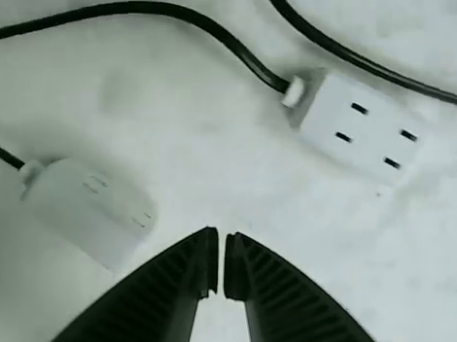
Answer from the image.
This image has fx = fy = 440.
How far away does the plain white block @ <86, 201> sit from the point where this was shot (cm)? Around 16.9 centimetres.
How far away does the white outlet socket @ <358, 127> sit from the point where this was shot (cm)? Around 16.9 centimetres.
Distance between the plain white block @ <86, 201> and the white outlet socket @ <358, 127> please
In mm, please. Looks like 109 millimetres.
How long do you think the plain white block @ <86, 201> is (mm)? Approximately 48 millimetres.
